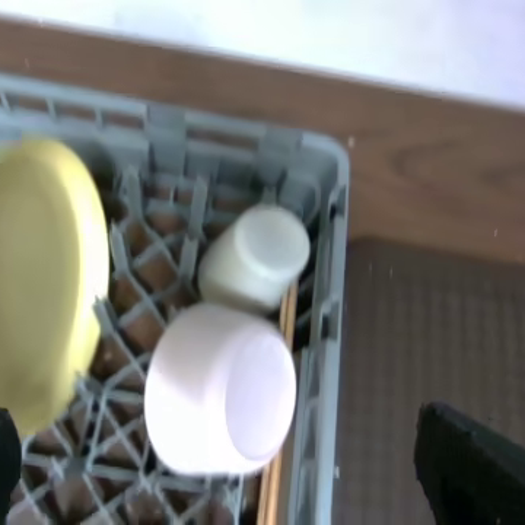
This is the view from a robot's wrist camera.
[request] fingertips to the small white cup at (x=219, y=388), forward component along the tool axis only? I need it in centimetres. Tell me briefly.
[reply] Around 14.7 cm to go.
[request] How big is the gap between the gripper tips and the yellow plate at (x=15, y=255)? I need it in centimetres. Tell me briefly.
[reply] Approximately 24.8 cm.
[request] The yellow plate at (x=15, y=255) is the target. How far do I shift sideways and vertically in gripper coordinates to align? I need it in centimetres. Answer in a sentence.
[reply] Move 12.7 cm left and 5.8 cm down.
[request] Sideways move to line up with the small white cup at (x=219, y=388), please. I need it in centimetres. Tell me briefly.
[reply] Around 0.5 cm right.
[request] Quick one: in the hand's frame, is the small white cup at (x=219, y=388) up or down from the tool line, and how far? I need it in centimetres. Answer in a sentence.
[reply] You'd move 11.6 cm down.
